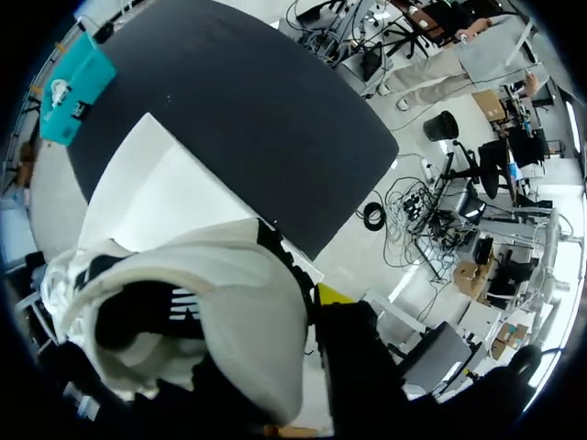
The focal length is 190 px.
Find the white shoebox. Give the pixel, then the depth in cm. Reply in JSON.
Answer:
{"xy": [164, 192], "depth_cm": 33.5}

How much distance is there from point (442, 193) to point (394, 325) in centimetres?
128.5

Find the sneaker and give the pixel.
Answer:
[211, 302]

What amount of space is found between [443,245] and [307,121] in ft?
5.422

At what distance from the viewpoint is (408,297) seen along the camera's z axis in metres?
1.455

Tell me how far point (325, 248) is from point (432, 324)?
5.979 ft

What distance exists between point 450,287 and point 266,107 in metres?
2.468

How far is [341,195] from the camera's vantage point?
1.382 feet

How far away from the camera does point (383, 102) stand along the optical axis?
1.263 m

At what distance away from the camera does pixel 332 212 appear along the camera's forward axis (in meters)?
0.419

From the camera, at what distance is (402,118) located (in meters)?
1.310

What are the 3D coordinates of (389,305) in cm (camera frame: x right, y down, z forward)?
(58.9, 57.5, 104.3)

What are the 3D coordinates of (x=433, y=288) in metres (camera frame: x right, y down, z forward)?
(1.396, 0.743, 1.524)

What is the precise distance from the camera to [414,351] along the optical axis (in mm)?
646

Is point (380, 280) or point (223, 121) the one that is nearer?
point (223, 121)

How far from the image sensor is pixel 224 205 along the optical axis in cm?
36.6

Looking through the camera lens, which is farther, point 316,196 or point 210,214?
point 316,196

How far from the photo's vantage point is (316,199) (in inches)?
16.13

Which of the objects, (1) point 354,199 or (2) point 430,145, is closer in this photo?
(1) point 354,199
